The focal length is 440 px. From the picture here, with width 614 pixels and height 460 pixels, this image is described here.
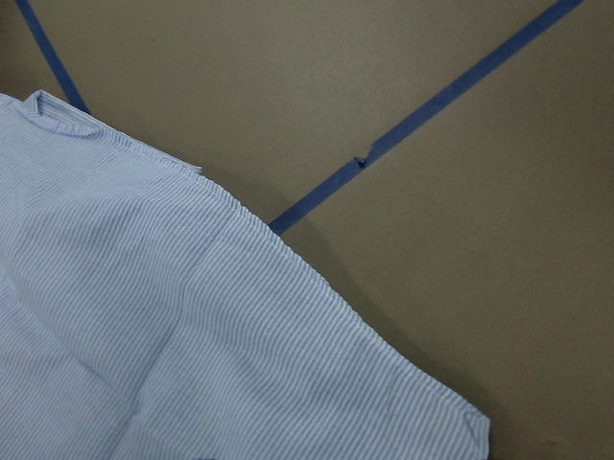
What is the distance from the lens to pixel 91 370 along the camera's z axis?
25.3 cm

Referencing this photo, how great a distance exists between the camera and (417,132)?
0.25m

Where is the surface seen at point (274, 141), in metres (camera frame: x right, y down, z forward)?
(-0.021, -0.055, 0.277)

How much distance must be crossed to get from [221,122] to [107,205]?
8.9 centimetres

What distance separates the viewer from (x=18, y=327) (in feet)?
0.91

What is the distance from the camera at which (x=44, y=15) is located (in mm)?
374

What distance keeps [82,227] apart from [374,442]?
0.20m

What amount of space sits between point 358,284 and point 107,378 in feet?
0.48

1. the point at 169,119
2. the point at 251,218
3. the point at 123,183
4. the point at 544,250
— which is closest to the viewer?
the point at 544,250

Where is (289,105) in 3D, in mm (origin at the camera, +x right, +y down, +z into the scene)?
(-12, -78, 282)

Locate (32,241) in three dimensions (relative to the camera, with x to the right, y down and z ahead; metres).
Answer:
(-0.165, 0.008, 0.264)

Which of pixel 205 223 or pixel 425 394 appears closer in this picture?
pixel 425 394

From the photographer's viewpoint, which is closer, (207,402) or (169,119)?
(207,402)

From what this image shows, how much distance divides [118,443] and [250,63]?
0.24 m

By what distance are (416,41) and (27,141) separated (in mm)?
266

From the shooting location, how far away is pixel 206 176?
0.932 feet

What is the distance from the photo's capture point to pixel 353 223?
0.797ft

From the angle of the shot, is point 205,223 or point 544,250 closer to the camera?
point 544,250

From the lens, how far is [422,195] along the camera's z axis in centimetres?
23.7

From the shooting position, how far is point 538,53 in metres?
0.25

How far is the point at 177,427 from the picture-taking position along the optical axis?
229 mm

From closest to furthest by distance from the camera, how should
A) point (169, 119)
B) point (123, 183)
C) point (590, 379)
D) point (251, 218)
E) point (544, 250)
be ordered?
1. point (590, 379)
2. point (544, 250)
3. point (251, 218)
4. point (123, 183)
5. point (169, 119)
